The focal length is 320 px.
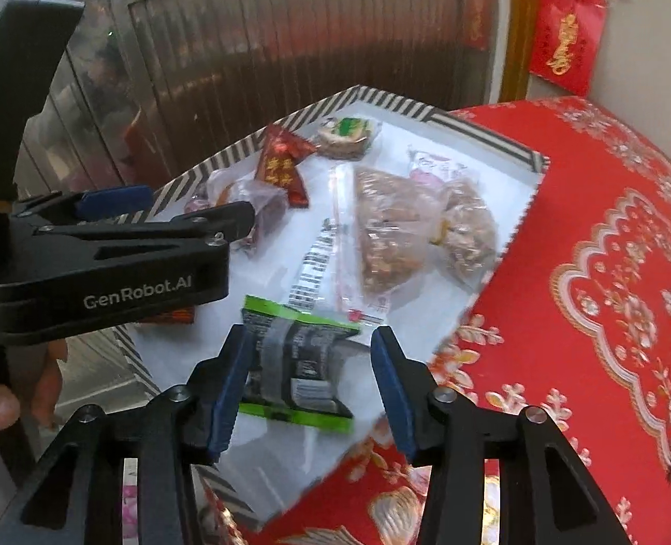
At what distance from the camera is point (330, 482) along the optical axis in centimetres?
13.1

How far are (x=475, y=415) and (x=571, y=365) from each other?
5.65 inches

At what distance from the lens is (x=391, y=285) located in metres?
0.17

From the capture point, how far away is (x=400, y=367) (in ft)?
0.32

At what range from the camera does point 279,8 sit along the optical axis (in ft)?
1.12

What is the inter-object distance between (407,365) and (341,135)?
0.23 m

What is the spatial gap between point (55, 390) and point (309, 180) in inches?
9.51

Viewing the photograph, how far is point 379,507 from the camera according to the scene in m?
0.12

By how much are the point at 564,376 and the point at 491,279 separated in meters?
0.08

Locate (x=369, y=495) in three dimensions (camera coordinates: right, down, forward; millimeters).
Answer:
(19, 107, 126)

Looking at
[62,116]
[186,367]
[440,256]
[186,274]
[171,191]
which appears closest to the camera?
[186,274]

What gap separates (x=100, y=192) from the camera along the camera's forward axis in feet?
0.49

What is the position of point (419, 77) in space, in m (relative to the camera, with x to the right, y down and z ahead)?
(0.177, -0.387, 0.540)

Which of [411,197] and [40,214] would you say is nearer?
[40,214]

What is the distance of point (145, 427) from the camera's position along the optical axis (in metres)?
0.06

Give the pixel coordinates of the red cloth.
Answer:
(598, 209)

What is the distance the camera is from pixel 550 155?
294 millimetres

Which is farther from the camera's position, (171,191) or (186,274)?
(171,191)
